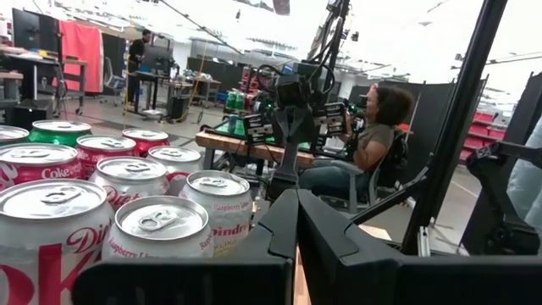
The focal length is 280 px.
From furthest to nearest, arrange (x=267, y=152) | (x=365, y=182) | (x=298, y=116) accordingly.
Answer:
(x=365, y=182)
(x=267, y=152)
(x=298, y=116)

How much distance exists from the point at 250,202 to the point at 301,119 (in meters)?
0.256

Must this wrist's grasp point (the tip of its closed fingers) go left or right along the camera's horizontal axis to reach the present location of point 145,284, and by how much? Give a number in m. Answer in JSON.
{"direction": "left", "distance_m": 0.027}

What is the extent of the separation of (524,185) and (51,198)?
2764mm

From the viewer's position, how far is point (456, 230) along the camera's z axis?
117.71 inches

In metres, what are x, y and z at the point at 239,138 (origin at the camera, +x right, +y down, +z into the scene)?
(-0.220, -0.107, 1.811)

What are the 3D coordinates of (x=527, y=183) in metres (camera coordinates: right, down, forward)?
(1.900, 0.214, 2.025)

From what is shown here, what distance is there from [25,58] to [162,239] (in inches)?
160.07

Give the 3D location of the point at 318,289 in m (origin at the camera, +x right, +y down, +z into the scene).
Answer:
(0.012, 0.036, 0.074)

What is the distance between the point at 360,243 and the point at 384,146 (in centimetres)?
207.6

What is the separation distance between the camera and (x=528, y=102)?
85.17 inches

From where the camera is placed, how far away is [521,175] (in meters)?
2.076

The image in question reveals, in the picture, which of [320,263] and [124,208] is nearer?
[320,263]

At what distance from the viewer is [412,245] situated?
0.717m

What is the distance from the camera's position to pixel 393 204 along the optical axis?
702 millimetres

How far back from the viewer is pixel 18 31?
3.251 meters

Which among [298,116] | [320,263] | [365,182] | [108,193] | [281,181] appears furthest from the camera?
[365,182]

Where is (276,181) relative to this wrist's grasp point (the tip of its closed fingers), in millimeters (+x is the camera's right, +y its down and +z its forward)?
(0, 50, 600)

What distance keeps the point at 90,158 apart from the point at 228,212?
0.147 meters

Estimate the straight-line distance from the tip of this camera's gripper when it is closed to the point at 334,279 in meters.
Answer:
0.049

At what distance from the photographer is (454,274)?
35 millimetres

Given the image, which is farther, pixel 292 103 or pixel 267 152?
pixel 267 152

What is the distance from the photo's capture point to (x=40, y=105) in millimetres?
2868

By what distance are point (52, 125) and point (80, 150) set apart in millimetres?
82

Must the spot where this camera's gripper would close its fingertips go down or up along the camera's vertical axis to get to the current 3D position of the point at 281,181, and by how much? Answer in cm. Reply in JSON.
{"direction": "down", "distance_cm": 5.0}

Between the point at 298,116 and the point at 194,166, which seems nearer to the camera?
the point at 194,166

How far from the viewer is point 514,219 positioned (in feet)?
2.342
